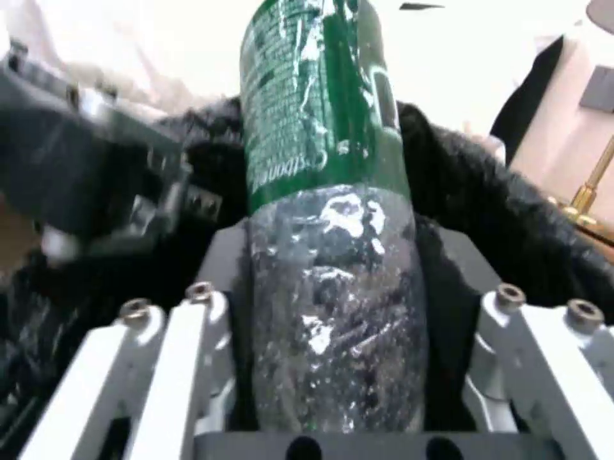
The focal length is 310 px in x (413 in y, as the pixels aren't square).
Input: What distance separates point 593,73 from the camera?
Output: 37 inches
Input: Out of point 420,55 and point 574,167, which is closer in?
Output: point 420,55
Input: I want to know how far point 572,143 is from point 574,167.
Output: 2 inches
Input: Estimate the distance between the camera and point 537,52.
Output: 39 inches
Input: For this image, determine the depth of point 596,207.
Output: 36 inches
Input: Depth of point 572,143 from the viewer?
Output: 38 inches
Input: Need depth of point 598,137 from the camera.
Output: 36 inches
